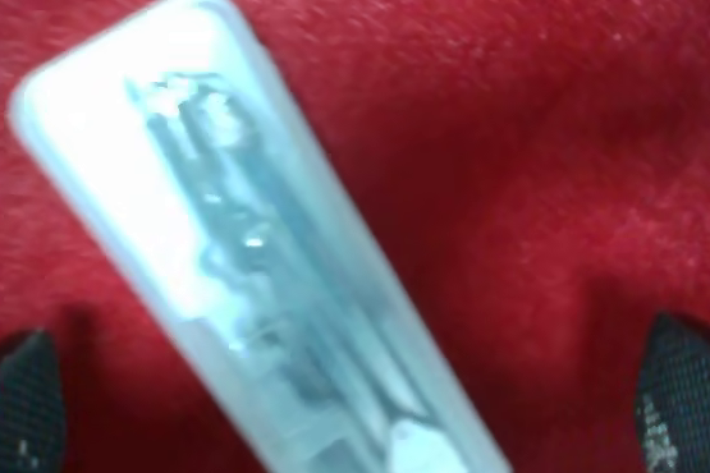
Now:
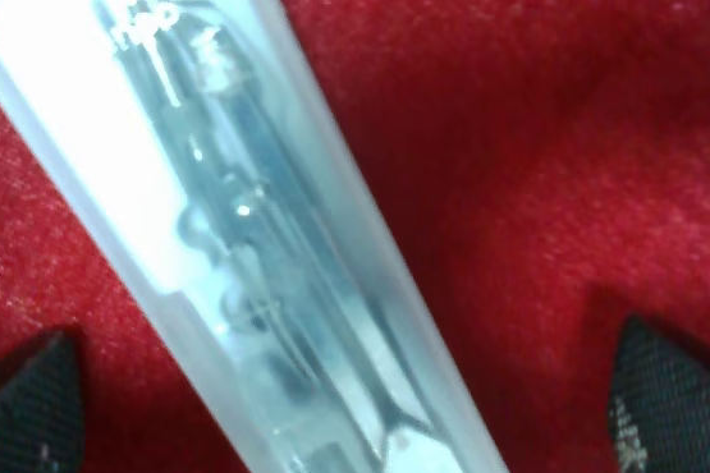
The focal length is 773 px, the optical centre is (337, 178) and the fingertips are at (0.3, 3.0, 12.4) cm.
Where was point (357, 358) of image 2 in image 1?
[359, 364]
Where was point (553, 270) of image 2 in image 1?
[528, 272]
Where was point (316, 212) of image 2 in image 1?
[316, 238]
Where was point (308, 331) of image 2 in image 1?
[316, 343]
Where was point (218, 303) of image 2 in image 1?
[235, 324]
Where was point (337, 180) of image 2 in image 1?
[332, 210]
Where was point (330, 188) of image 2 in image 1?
[327, 217]
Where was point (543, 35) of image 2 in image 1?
[502, 71]
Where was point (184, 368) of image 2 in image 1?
[208, 382]
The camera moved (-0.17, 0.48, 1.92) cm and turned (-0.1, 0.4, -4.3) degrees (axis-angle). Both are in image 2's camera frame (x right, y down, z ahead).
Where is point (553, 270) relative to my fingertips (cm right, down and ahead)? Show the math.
In image 1: (528, 272)
Lens distortion: small
Without the rotation = (528, 272) rotated by (0.1, -0.4, 4.3) degrees = (515, 284)
Parallax in x = 515 − 553 = -38 px
Pixels from centre = 515 − 337 = 178 px
Depth = (focal length × move right − pixels from centre × move ahead) ÷ parallax = (773 × (-0.17) − 178 × 1.92) ÷ (-38) = (-131.41 − 341.76) ÷ (-38) = -473.17 ÷ (-38) = 12.5 cm
Right of the camera = (x − centre x) × depth ÷ focal length = (553 − 337) × 12.5 ÷ 773 = 3.5 cm
Down from the camera = (y − centre y) × depth ÷ focal length = (270 − 178) × 12.5 ÷ 773 = 1.5 cm
From the fingertips = (right, down, depth) − fingertips = (3.5, 1.5, 12.5) − (0.3, 3.0, 12.4) = (3.2, -1.5, 0.1) cm
Between the fingers? maybe
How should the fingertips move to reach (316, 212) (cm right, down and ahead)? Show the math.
In image 1: (316, 238)
Lens distortion: small
Without the rotation = (316, 238) rotated by (0.1, -0.4, 4.3) degrees = (306, 235)
Parallax in y = 235 − 212 = 23 px
Pixels from centre = 235 − 178 = 57 px
Depth = (focal length × move down − pixels from centre × move ahead) ÷ parallax = (773 × 0.48 − 57 × 1.92) ÷ 23 = (371.04 − 109.44) ÷ 23 = 261.6 ÷ 23 = 11.4 cm
Right of the camera = (x − centre x) × depth ÷ focal length = (316 − 337) × 11.4 ÷ 773 = -0.3 cm
Down from the camera = (y − centre y) × depth ÷ focal length = (212 − 178) × 11.4 ÷ 773 = 0.5 cm
From the fingertips = (right, down, depth) − fingertips = (-0.3, 0.5, 11.4) − (0.3, 3.0, 12.4) = (-0.6, -2.5, -1.0) cm
Between the fingers? no
